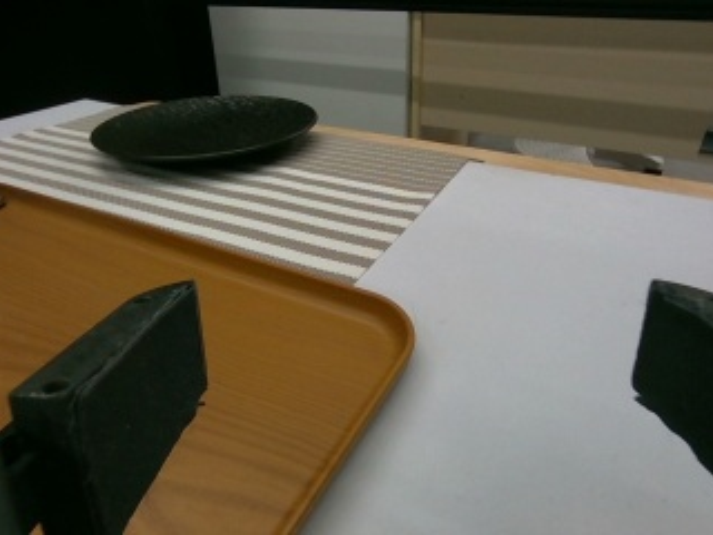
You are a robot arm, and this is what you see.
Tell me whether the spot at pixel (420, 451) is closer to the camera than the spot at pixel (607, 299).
Yes
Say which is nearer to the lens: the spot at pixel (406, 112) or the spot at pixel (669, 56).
The spot at pixel (669, 56)
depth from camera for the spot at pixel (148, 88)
~138.9 cm
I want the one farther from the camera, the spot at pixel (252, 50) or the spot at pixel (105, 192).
The spot at pixel (252, 50)
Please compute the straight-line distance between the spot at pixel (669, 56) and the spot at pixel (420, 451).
~133.4 cm
